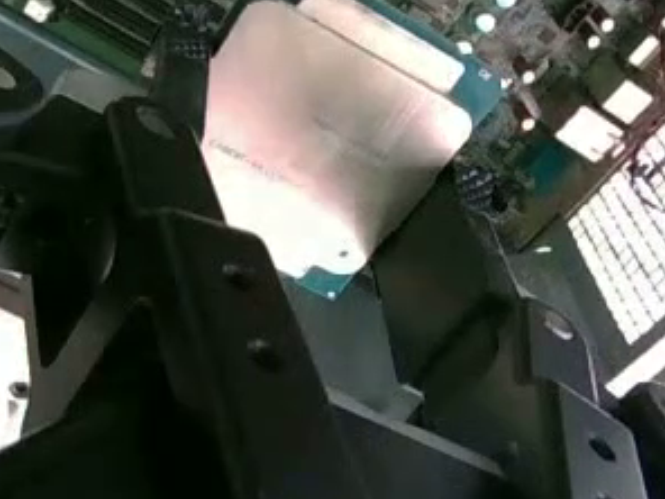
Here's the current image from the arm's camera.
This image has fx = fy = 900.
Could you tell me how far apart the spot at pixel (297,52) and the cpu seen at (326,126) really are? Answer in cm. roughly 1.4 centimetres
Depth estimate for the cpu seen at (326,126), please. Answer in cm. roughly 14.2 centimetres
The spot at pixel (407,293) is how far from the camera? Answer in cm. roughly 14.7 centimetres
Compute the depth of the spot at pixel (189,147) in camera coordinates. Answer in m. roughly 0.108 metres
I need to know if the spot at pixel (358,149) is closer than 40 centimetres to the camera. yes
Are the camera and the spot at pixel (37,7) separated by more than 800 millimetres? no
